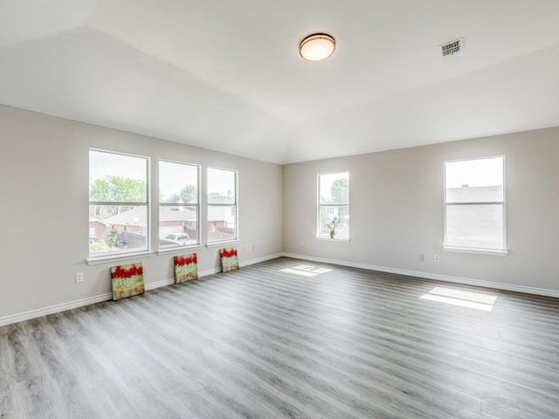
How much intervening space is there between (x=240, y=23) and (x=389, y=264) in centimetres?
490

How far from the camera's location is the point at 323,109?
4691 millimetres

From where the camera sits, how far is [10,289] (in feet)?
10.2

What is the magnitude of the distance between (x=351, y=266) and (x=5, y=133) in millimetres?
6016

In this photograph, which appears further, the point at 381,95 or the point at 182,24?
the point at 381,95

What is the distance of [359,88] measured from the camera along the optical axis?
384 cm

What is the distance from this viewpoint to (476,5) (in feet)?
7.64

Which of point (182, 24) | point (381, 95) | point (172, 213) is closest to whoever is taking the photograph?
point (182, 24)

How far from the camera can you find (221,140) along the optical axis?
5.20 meters

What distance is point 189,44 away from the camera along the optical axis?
2.83 m

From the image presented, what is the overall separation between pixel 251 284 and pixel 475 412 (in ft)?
11.3

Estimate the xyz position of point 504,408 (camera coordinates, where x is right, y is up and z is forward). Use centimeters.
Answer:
(151, -134, 176)

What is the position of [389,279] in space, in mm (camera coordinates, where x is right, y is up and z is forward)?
(2053, -1306, 4859)

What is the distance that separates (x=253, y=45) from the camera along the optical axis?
288 centimetres

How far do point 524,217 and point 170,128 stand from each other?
5.91 m

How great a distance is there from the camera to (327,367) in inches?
87.6

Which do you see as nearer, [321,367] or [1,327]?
[321,367]

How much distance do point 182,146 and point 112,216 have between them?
1733 millimetres

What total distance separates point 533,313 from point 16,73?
21.9 feet

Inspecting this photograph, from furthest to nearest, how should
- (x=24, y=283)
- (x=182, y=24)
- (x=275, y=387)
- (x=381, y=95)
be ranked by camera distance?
(x=381, y=95), (x=24, y=283), (x=182, y=24), (x=275, y=387)

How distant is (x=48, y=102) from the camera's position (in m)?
3.25

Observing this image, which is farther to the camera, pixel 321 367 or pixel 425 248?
pixel 425 248

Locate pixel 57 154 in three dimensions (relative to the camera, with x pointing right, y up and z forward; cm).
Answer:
(-294, 72, 346)
